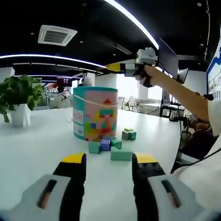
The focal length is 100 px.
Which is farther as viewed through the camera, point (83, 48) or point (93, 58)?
point (93, 58)

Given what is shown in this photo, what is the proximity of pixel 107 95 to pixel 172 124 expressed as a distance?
1.897 ft

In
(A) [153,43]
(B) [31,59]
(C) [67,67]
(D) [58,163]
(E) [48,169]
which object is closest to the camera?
(E) [48,169]

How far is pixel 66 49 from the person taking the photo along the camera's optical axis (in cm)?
299.3

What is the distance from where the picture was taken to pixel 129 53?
3796 mm

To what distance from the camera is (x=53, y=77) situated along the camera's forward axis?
566.9 centimetres

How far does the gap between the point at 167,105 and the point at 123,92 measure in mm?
4440

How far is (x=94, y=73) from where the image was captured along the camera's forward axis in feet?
19.91

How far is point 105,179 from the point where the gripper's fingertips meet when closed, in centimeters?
10.8

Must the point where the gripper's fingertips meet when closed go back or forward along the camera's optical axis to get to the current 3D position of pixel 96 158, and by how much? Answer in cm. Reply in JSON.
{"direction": "forward", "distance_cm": 12.5}

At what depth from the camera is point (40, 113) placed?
0.73 metres

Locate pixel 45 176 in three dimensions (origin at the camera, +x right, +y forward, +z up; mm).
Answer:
(-52, 52, -54)

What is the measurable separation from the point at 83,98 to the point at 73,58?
4.04m

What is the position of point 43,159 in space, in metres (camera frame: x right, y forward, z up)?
(-0.183, 0.197, -0.135)

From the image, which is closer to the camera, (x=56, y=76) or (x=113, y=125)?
(x=113, y=125)

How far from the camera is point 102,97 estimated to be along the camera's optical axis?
33.0 cm

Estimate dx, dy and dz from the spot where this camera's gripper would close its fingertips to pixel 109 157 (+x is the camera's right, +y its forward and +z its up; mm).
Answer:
(5, 137, -83)

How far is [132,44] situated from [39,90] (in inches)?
146.15

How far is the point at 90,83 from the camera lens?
3721 mm

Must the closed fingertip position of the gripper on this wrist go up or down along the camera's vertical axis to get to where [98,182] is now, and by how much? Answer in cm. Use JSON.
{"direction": "down", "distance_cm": 9.7}

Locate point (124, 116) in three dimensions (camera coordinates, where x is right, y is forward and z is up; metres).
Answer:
(0.116, 0.823, -0.052)

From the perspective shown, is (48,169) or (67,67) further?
(67,67)

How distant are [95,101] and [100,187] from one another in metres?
0.26

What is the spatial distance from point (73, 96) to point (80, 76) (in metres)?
6.46

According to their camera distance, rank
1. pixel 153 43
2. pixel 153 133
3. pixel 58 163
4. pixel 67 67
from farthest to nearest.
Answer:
1. pixel 67 67
2. pixel 153 43
3. pixel 153 133
4. pixel 58 163

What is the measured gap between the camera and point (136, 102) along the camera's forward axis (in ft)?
14.69

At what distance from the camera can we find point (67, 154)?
0.815ft
